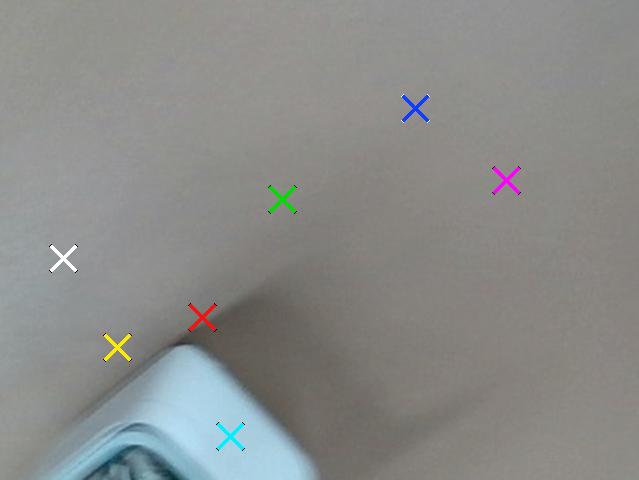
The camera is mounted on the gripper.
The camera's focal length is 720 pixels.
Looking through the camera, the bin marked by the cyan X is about 0.42 meters away.
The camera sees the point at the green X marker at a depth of 0.45 meters.
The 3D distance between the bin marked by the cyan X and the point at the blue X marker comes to 0.22 meters.
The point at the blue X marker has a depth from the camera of 0.43 meters.
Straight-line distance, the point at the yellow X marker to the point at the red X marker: 0.06 meters.
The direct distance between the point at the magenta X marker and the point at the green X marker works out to 0.14 meters.
